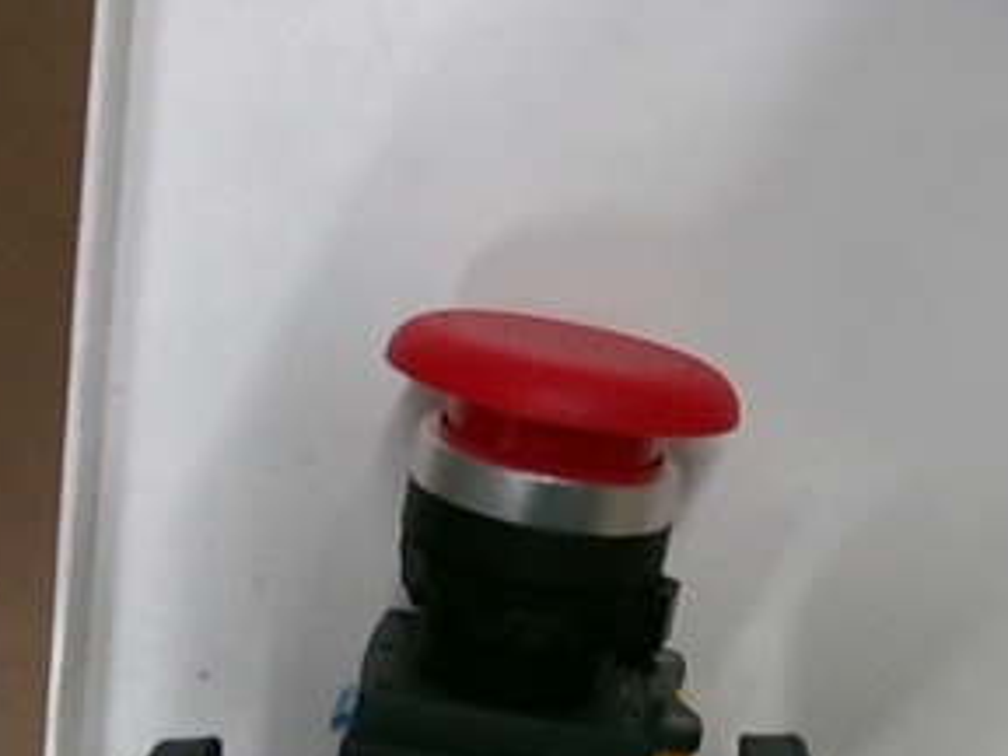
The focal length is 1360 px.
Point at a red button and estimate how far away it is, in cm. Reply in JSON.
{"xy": [565, 400], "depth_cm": 13.2}
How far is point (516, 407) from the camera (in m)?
0.132
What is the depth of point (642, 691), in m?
0.147
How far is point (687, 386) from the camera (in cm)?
14.1
